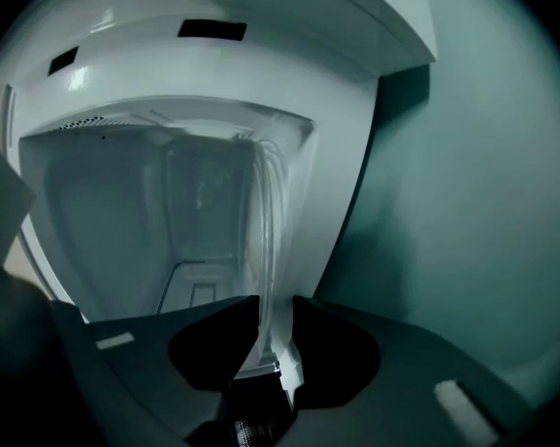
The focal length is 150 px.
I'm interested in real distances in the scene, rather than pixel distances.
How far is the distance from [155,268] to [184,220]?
0.385 ft

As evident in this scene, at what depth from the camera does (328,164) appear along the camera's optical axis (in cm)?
7.0

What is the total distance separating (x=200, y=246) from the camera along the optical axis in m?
0.337

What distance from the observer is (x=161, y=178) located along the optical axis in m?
0.206

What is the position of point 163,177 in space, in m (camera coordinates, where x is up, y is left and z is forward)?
(0.080, 0.201, 0.210)

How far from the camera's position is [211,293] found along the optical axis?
0.276 m

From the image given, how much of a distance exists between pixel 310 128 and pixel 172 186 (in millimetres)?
268

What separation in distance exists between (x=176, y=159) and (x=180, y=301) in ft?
0.866

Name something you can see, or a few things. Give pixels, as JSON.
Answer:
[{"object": "plate", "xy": [268, 236]}]

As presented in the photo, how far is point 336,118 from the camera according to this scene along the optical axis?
0.062 metres

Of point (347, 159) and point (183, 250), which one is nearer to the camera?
point (347, 159)

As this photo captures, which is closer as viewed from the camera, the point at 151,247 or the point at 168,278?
the point at 151,247

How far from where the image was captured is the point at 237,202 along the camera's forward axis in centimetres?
33.0

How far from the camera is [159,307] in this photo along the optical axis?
198 millimetres

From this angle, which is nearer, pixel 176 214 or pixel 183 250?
pixel 176 214

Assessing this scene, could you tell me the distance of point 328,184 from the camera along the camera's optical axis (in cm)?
7.4

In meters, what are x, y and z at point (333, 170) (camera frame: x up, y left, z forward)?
(0.028, -0.028, 0.072)

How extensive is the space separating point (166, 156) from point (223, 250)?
25.0 centimetres
